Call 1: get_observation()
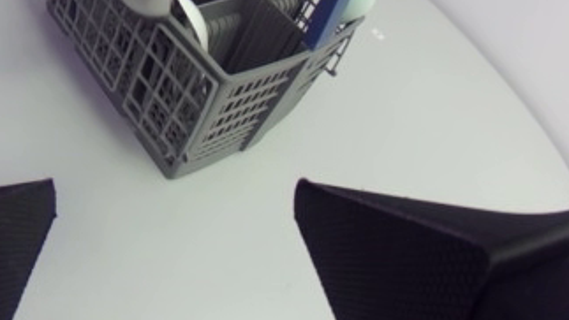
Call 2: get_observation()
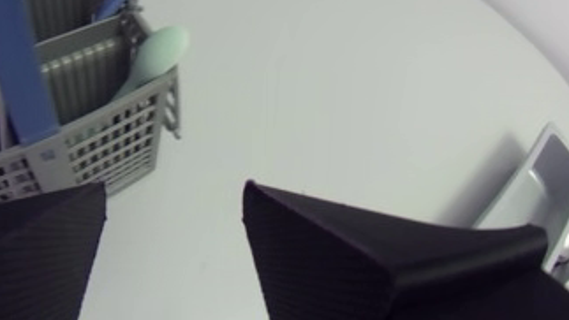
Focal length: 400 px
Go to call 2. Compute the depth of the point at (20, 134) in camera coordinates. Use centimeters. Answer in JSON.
{"value_cm": 13.4}
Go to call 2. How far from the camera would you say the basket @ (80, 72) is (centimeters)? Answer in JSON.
{"value_cm": 20.3}
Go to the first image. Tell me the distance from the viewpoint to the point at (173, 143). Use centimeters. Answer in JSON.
{"value_cm": 24.5}
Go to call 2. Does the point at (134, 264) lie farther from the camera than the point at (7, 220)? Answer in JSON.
{"value": true}
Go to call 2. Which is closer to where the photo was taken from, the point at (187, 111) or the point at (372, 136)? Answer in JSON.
{"value": "point at (187, 111)"}
